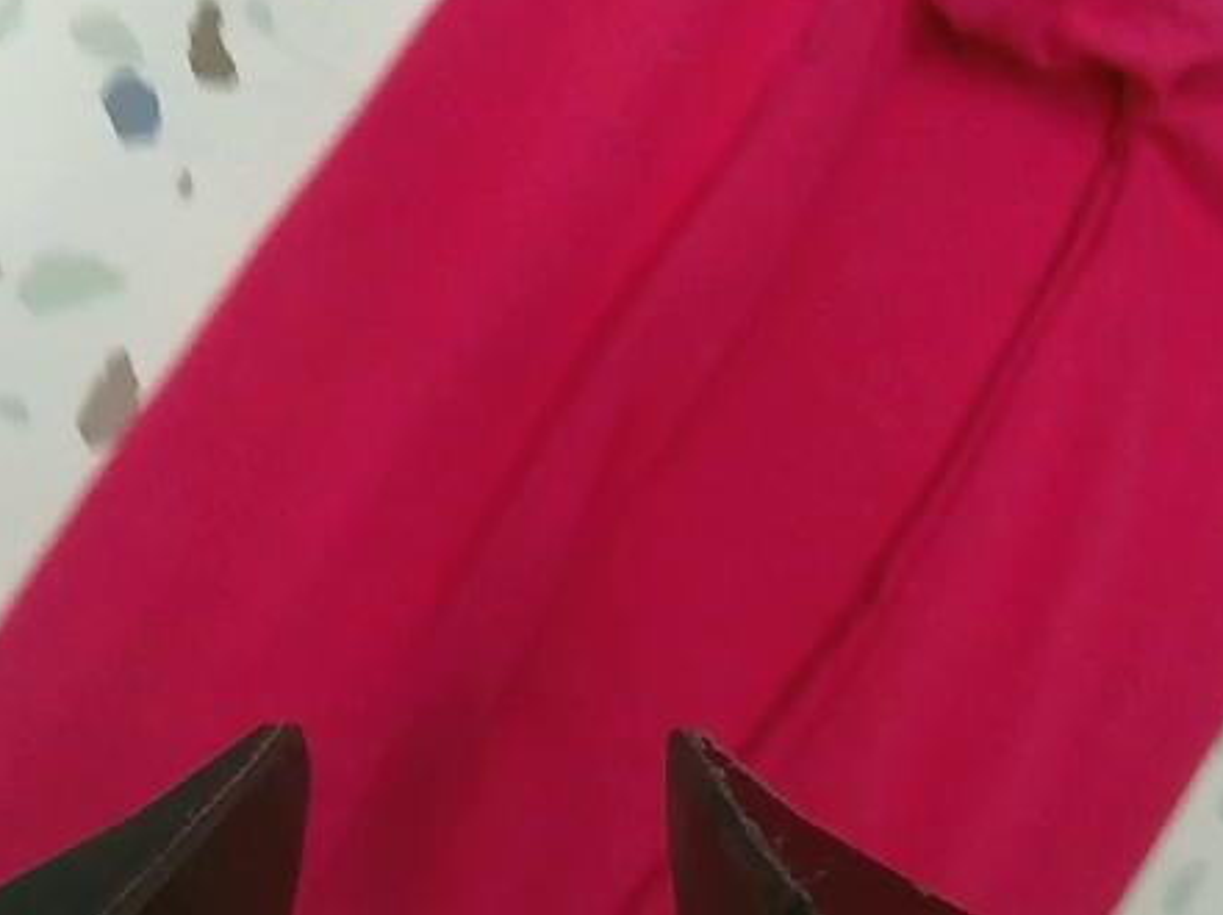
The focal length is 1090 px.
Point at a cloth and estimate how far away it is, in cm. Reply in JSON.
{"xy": [847, 323], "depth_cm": 24.2}
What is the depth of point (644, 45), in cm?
23.9
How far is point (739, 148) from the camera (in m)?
0.241
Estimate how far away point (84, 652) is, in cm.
22.3
